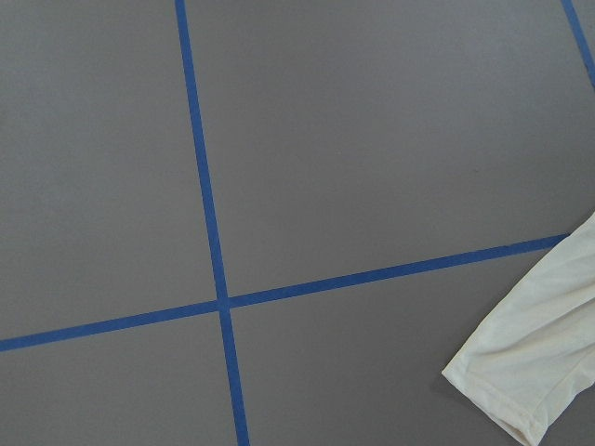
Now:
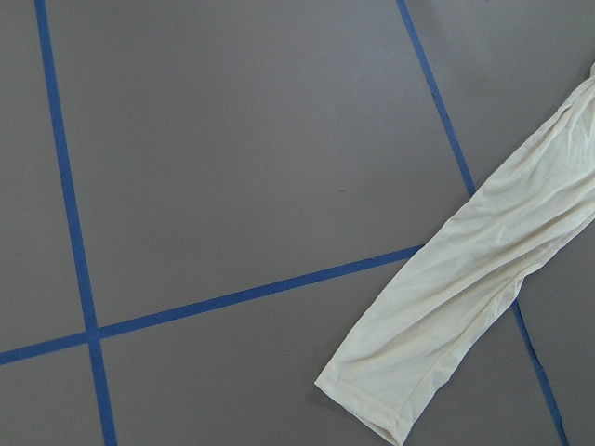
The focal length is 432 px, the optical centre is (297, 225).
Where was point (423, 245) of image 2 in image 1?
[568, 234]
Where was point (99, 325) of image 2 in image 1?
[229, 295]
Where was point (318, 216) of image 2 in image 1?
[449, 197]
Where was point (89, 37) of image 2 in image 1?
[222, 12]
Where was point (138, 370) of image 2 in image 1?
[265, 341]
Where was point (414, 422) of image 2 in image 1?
[549, 425]
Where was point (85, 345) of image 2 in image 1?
[217, 313]
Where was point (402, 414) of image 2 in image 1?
[536, 416]
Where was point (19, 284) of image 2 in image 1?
[159, 251]
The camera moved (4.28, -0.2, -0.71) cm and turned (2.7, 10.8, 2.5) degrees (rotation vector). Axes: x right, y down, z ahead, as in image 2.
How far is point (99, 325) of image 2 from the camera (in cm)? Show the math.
Same point in image 1: (229, 295)
Lens distortion: small
With the camera's turn undone = (229, 295) rotated by (-2.7, -10.8, -2.5) degrees = (145, 325)
Parallax in x = 145 - 99 = 46 px
Pixels from centre = 145 - 297 = -152 px
Depth = (focal length · move right - pixels from centre · move ahead) / parallax = (432 · 4.28 - (-152) · (-0.71)) / 46 = (1848.96 - 107.92) / 46 = 1741.04 / 46 = 37.8 cm
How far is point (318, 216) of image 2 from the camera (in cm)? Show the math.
Same point in image 1: (449, 197)
Lens distortion: small
With the camera's turn undone = (449, 197) rotated by (-2.7, -10.8, -2.5) degrees = (361, 214)
Parallax in x = 361 - 318 = 43 px
Pixels from centre = 361 - 297 = 64 px
Depth = (focal length · move right - pixels from centre · move ahead) / parallax = (432 · 4.28 - 64 · (-0.71)) / 43 = (1848.96 - (-45.44)) / 43 = 1894.4 / 43 = 44.1 cm
